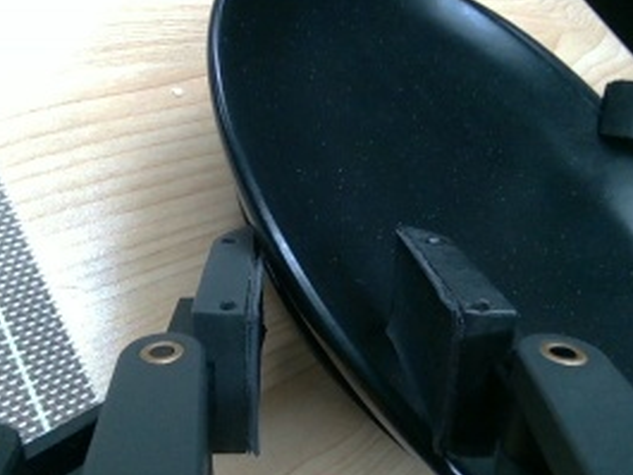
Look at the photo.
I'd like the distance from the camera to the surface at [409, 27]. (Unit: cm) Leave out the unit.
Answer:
21.6
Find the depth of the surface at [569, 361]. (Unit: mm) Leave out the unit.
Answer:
70
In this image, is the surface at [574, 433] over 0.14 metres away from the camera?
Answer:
no
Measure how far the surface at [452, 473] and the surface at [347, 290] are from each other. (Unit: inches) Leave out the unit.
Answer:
2.1
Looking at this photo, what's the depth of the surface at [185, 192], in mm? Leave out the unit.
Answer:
165
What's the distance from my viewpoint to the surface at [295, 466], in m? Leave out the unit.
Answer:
0.139
